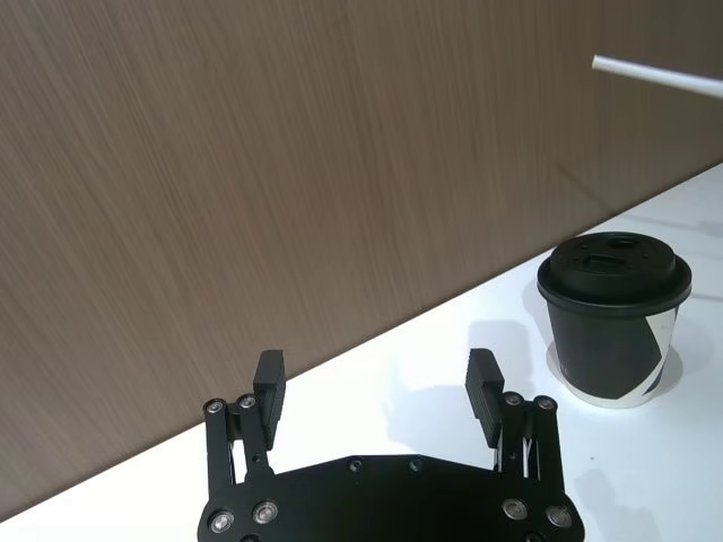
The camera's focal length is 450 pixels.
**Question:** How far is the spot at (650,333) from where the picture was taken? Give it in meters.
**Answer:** Roughly 0.269 meters

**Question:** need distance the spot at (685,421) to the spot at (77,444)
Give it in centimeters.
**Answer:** Roughly 45.8 centimeters

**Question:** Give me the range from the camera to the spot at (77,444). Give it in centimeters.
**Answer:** Roughly 36.8 centimeters

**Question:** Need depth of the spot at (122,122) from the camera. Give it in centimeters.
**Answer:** Roughly 31.0 centimeters

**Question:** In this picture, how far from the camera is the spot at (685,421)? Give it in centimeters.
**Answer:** Roughly 28.6 centimeters

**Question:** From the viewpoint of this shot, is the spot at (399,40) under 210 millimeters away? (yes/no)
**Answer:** No

